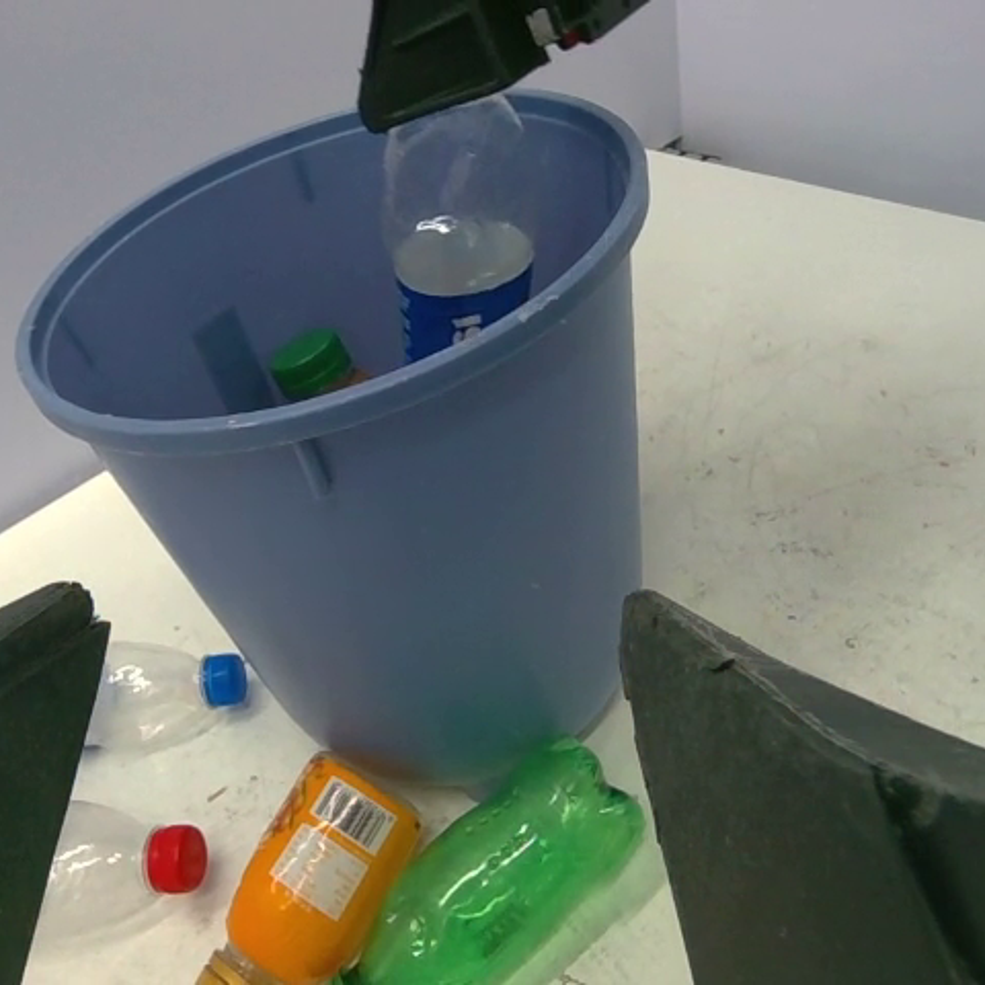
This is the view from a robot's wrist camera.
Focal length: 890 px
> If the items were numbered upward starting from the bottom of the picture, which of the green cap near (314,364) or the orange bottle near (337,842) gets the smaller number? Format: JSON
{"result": "the orange bottle"}
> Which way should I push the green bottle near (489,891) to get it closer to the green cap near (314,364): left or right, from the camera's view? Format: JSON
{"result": "left"}
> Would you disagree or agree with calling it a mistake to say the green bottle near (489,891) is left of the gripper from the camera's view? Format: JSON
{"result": "agree"}
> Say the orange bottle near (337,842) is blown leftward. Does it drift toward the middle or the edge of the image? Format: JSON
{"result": "the edge"}
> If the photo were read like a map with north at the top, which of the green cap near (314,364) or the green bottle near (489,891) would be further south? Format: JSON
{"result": "the green bottle"}
